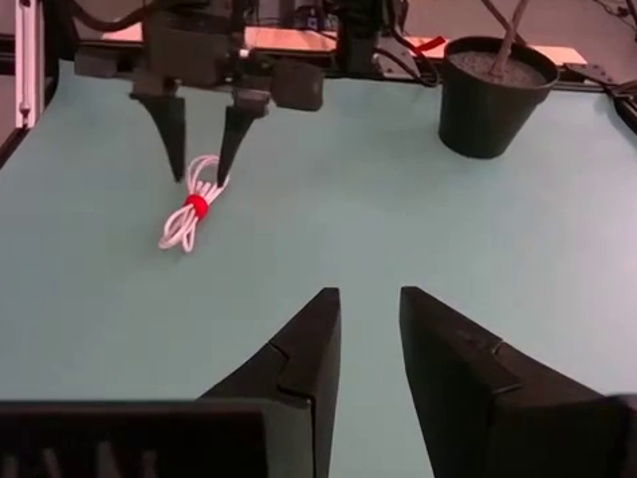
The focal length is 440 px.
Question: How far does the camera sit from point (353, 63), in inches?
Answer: ~21.9 inches

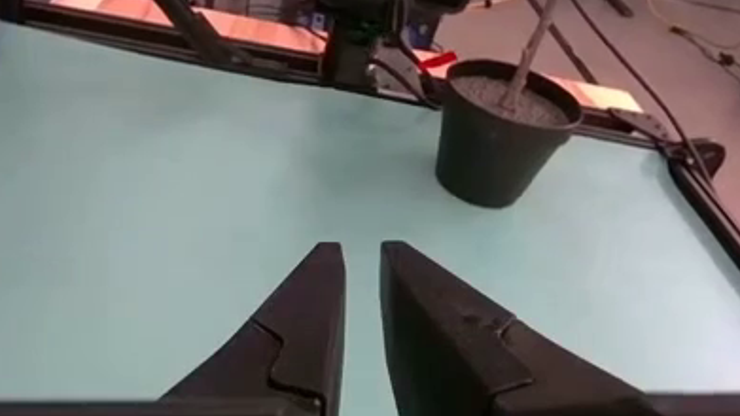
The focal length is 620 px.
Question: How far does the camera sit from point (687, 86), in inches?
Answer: ~129.8 inches

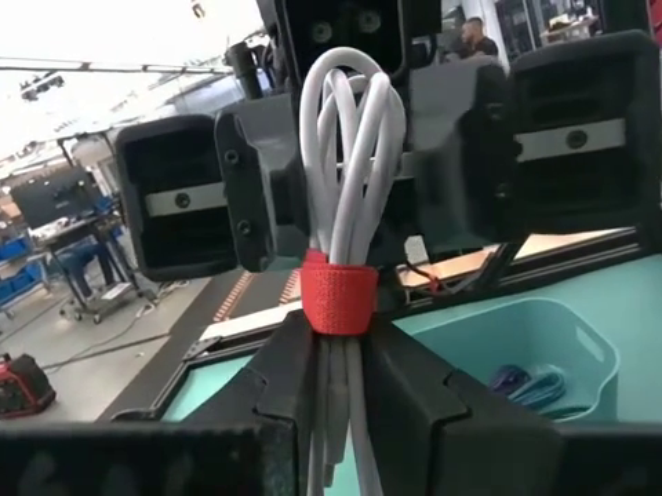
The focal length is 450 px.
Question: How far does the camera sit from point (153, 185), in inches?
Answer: ~6.6 inches

